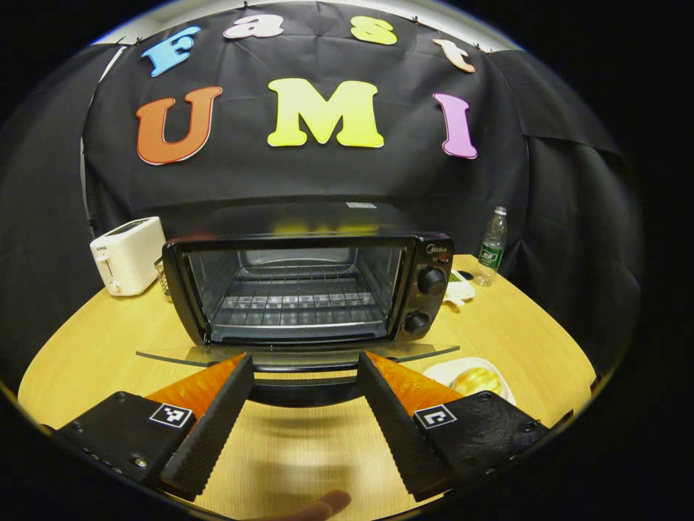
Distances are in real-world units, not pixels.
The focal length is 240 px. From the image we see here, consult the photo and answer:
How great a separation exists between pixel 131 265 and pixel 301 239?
16.54 inches

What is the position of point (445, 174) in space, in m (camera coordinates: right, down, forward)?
(0.320, -0.301, 0.636)

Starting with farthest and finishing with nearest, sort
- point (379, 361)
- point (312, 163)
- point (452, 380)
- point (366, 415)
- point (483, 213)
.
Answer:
point (483, 213)
point (312, 163)
point (452, 380)
point (366, 415)
point (379, 361)

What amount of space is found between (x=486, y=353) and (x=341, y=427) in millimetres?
247

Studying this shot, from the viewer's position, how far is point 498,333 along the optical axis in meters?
0.327

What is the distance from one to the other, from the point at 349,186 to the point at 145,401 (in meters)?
0.623

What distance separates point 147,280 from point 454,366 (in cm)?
62.2

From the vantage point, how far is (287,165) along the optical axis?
1.764ft

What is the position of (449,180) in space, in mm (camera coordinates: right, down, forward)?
(335, -284, 646)

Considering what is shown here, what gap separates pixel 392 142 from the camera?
0.564 meters

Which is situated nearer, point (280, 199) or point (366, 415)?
point (366, 415)

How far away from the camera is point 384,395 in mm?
96

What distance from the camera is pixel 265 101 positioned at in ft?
1.469

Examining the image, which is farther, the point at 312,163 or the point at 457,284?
the point at 312,163

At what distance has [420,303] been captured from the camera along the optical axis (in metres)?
0.266

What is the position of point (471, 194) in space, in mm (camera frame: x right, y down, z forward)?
(436, -253, 681)

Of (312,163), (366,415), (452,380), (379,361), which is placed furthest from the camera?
(312,163)

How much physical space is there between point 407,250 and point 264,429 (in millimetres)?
267

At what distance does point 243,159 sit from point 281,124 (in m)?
0.146

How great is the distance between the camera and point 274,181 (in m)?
0.546

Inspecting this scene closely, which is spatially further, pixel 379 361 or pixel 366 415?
pixel 366 415

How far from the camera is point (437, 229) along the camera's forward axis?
2.329 feet

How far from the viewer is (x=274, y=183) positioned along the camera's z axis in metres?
0.548
